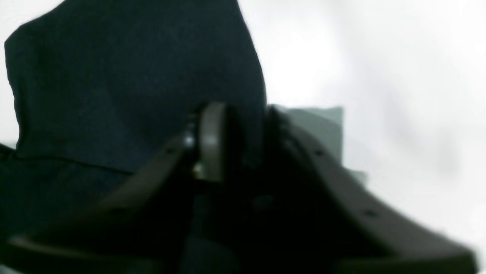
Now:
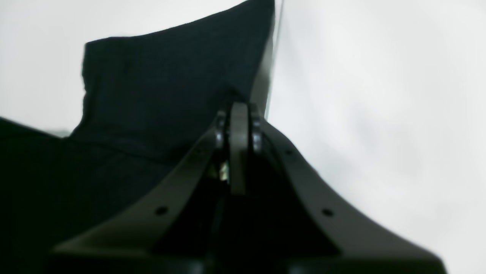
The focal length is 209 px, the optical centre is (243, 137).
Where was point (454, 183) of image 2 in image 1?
[474, 167]
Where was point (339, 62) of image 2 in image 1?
[317, 10]
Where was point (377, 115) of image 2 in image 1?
[372, 83]
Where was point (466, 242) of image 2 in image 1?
[483, 235]
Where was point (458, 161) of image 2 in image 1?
[481, 138]
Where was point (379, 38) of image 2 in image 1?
out of view
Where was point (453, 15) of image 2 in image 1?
out of view
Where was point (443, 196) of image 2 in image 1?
[458, 183]
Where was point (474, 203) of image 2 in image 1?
out of view
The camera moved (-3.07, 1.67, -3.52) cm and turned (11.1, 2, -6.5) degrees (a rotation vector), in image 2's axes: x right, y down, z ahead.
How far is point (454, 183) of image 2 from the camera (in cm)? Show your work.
Same point in image 1: (474, 167)
Lens distortion: too large to triangulate
Depth by eye: about 13.5 cm
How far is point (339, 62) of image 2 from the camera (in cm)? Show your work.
Same point in image 1: (317, 10)
Lens distortion: small
With the camera's turn undone = (317, 10) rotated by (-11.1, -2, 6.5) degrees = (313, 69)
Shift in x = 313 - 339 = -26 px
Pixels from centre = 313 - 243 = 70 px
Depth = (focal length * move right - pixels from centre * move ahead) / shift = (209 * (-3.07) - 70 * (-3.52)) / (-26) = (-641.63 - (-246.4)) / (-26) = -395.23 / (-26) = 15.2 cm
